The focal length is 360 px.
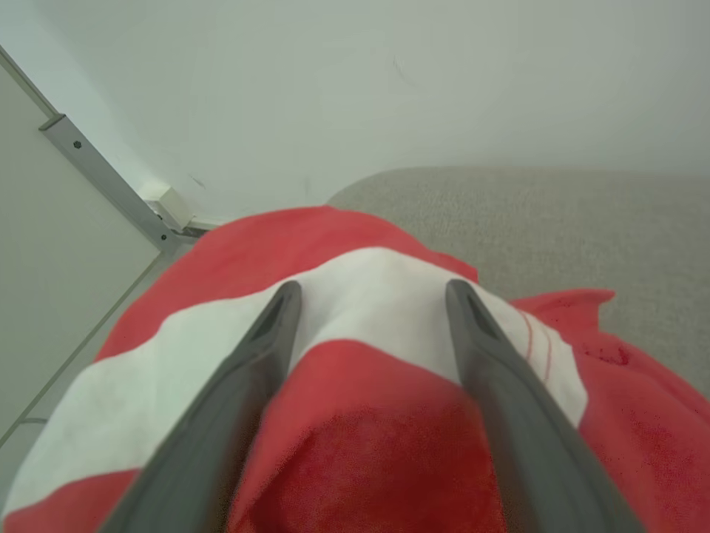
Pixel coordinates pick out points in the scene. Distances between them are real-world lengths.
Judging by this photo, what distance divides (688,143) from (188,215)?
87.8cm

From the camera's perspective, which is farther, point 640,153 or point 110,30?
point 110,30

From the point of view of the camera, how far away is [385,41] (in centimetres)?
39.1

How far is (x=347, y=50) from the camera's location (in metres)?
0.414

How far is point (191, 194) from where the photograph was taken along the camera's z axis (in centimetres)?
77.3

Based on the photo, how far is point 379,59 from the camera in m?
0.408

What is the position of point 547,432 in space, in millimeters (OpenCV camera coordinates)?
(35, 30, 61)

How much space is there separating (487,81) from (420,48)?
79 mm

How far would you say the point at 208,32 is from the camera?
47.2 centimetres

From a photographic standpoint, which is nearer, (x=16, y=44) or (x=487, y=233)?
(x=487, y=233)

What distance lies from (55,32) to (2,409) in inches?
24.49

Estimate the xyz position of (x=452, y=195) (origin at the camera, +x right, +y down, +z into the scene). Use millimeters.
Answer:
(76, -55, 273)

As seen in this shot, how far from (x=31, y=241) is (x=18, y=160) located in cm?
13.2

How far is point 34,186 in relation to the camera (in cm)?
59.3

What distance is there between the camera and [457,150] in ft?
1.469

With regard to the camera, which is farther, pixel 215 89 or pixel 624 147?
pixel 215 89

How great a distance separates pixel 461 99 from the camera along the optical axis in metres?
0.401

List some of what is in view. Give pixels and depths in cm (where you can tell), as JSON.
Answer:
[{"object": "garment", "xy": [370, 437]}, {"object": "wall", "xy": [414, 89], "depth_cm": 41.6}]
